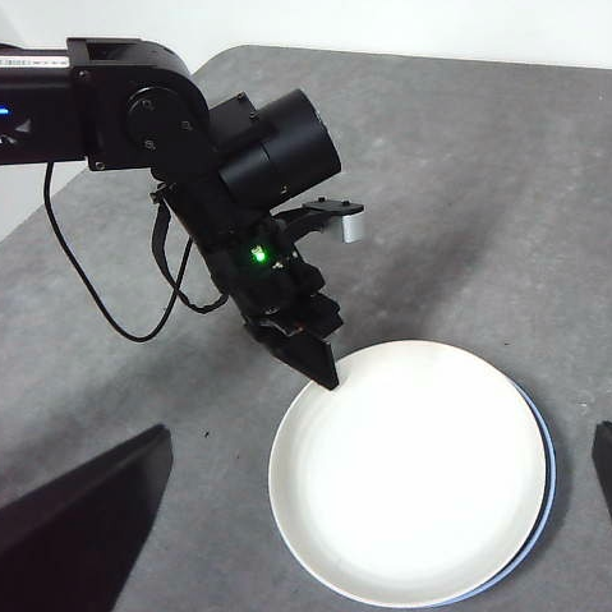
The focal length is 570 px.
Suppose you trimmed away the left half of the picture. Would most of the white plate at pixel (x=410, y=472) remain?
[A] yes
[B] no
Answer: [A]
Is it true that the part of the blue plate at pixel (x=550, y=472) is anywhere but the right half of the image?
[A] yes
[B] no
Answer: [B]
